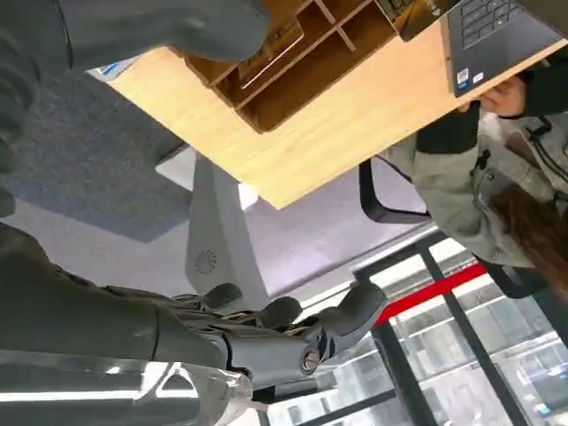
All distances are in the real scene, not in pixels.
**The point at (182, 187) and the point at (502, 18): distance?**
About 1.63 m.

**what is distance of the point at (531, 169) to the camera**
About 0.83 m.

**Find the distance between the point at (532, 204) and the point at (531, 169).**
About 0.08 m.

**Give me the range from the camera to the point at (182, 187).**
About 1.90 m.

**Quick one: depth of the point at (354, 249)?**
About 3.17 m.

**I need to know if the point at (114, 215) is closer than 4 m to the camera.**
Yes.

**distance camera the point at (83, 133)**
About 1.44 m.

